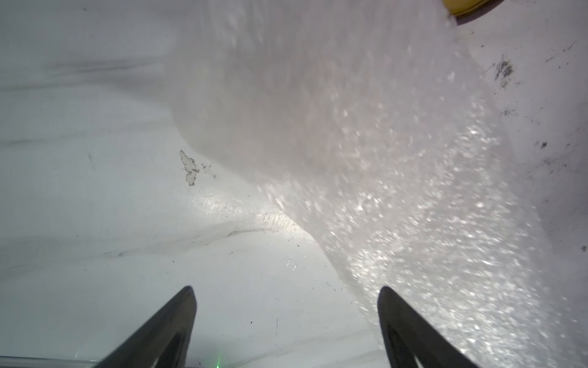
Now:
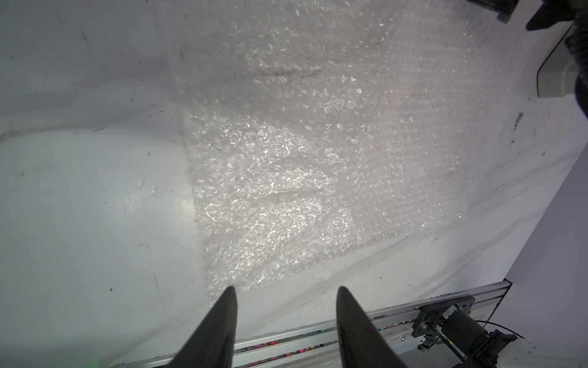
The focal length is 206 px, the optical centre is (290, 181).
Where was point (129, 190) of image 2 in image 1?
[279, 266]
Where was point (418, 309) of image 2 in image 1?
out of view
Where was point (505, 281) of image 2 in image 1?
out of view
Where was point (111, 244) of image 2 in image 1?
[258, 297]
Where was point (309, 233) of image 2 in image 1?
hidden
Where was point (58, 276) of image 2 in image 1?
[225, 311]
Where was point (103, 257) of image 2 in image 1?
[251, 304]
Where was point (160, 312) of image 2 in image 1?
[272, 345]
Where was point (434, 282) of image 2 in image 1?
out of view
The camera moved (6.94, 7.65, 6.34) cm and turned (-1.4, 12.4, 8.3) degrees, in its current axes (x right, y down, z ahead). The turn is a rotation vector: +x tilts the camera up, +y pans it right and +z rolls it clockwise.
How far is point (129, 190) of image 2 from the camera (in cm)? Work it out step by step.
In image 1: (279, 266)
Lens distortion: small
With the camera's turn undone = (279, 266) rotated by (1.4, -12.4, -8.3) degrees = (246, 267)
Disparity in x = 246 - 129 = 117 px
Pixels from centre = 246 - 290 = -44 px
Depth = (focal length * move right - pixels from centre * move ahead) / disparity = (206 * 6.94 - (-44) * 6.34) / 117 = (1429.64 - (-278.96)) / 117 = 1708.6 / 117 = 14.6 cm
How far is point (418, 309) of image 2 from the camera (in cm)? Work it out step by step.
In image 1: out of view, so can't triangulate
Estimated depth ~ 38.9 cm
